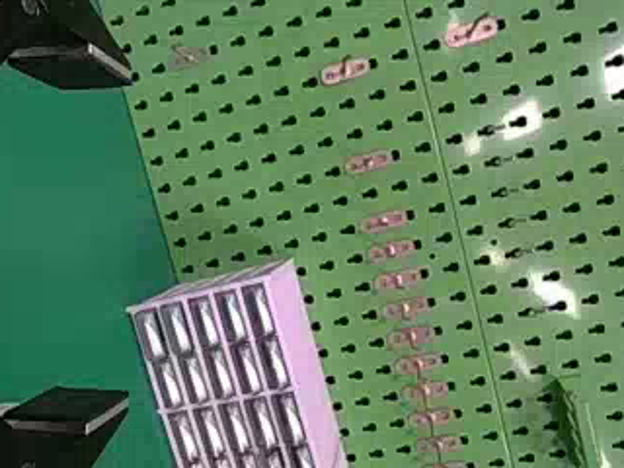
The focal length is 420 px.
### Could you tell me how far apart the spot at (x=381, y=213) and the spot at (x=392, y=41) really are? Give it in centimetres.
27.1 centimetres

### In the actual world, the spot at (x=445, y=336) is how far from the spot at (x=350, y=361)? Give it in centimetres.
16.9 centimetres

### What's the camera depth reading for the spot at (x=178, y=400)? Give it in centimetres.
62.5 centimetres

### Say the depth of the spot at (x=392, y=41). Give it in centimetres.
65.7 centimetres

